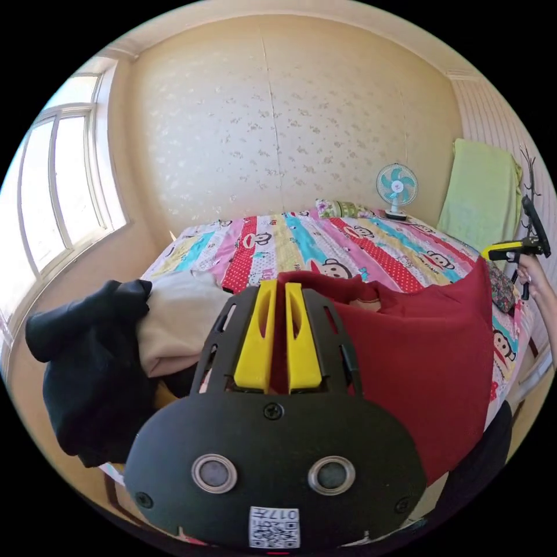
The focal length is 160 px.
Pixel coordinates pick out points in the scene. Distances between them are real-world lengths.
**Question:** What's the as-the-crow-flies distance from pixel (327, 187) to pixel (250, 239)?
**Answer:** 98.6 centimeters

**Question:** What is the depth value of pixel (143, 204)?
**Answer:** 121.1 centimeters

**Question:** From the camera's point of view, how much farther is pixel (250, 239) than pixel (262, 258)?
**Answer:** 22.3 centimeters

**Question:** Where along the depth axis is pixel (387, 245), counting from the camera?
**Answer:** 87.0 centimeters

